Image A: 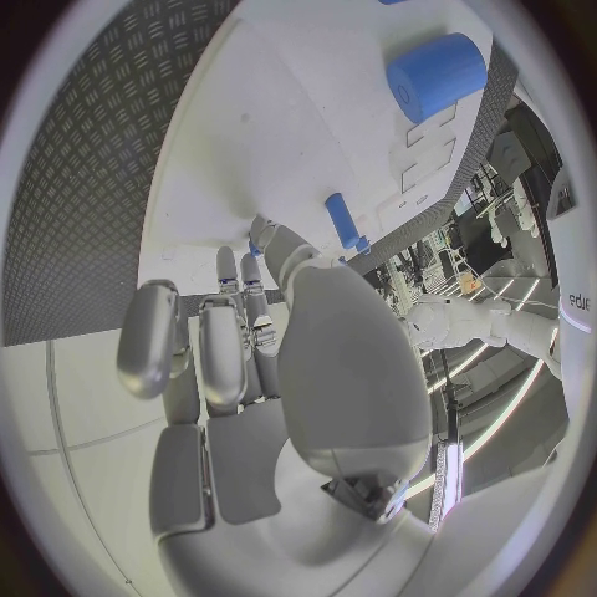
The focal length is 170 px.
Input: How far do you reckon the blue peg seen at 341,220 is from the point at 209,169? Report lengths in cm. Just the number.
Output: 10.1
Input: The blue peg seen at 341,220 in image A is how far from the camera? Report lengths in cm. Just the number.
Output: 12.8
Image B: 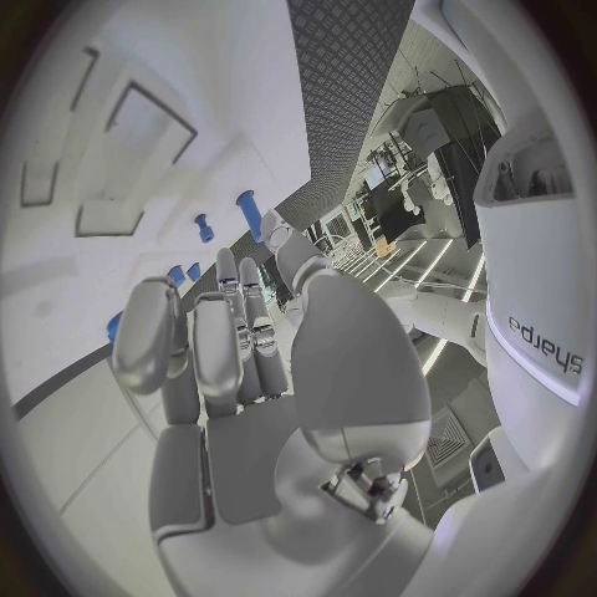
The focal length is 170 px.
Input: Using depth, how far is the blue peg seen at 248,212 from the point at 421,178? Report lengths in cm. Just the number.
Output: 252.0
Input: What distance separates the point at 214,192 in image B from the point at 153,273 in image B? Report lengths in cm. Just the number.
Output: 10.6
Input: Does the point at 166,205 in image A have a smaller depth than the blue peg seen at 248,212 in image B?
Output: yes
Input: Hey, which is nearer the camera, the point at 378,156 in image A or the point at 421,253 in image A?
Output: point at 378,156 in image A
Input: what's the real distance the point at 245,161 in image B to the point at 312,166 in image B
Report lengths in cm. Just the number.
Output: 12.7
